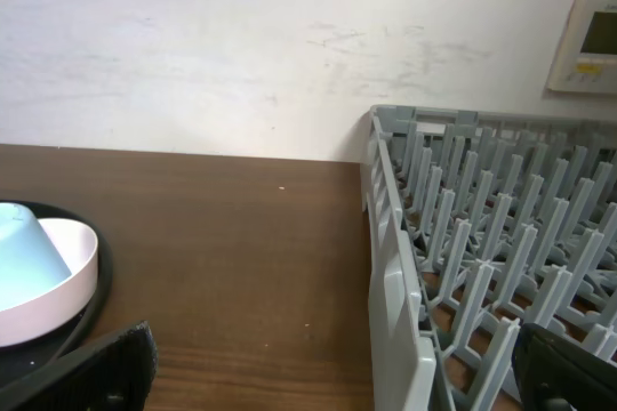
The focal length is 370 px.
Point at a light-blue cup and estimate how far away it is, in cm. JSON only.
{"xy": [16, 266], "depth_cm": 26.5}
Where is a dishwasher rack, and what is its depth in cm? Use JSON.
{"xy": [557, 247], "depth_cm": 40.5}
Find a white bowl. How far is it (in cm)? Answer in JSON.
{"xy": [6, 327], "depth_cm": 26.0}
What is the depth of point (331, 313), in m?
0.33
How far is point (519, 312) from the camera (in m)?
0.33
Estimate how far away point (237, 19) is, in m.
0.52
